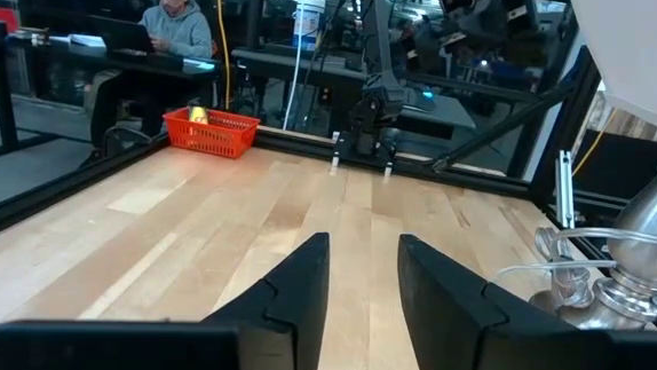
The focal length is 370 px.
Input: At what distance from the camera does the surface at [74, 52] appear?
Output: 2.011 metres, roughly.
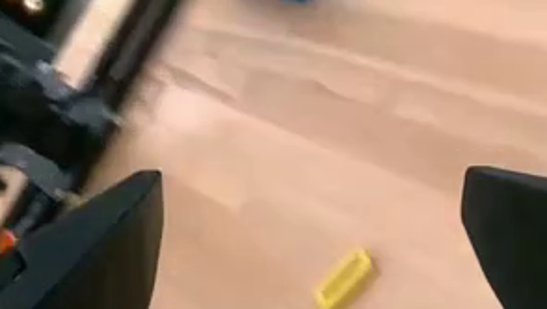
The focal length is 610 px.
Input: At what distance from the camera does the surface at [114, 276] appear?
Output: 0.086 metres, roughly.
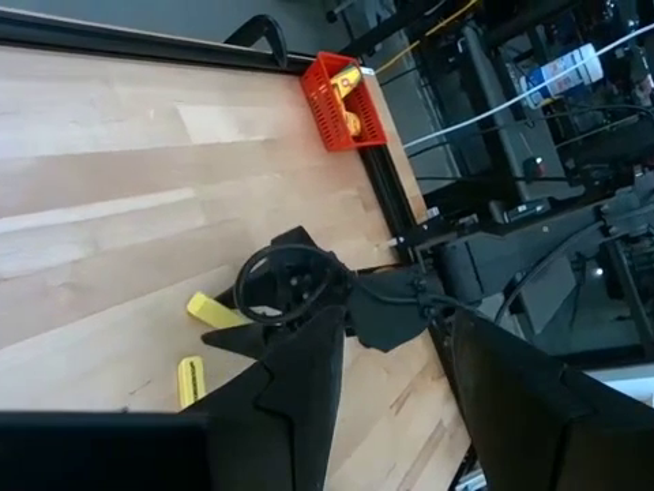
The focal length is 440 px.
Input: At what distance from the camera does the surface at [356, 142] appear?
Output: 0.709 metres, roughly.
